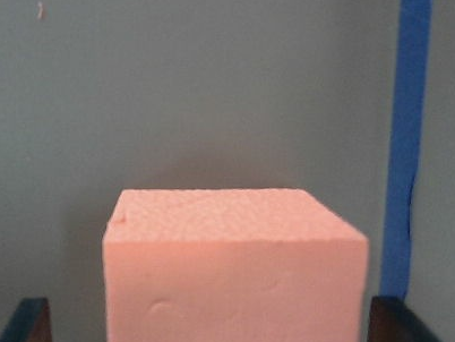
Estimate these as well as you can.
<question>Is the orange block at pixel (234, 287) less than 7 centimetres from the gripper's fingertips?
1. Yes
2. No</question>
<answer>1.</answer>
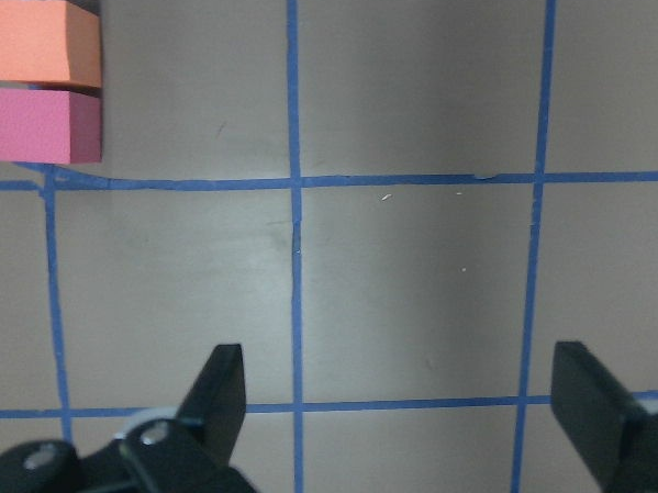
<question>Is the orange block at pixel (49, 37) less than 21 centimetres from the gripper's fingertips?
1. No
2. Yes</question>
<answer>1.</answer>
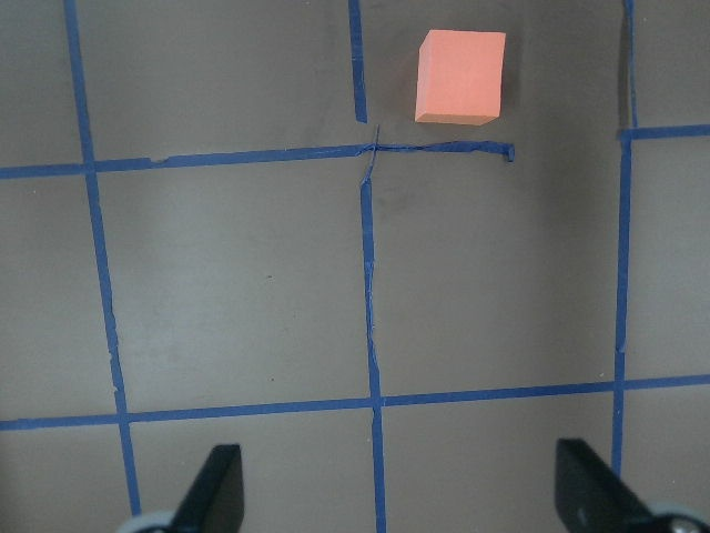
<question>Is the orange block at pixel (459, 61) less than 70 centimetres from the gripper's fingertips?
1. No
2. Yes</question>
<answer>2.</answer>
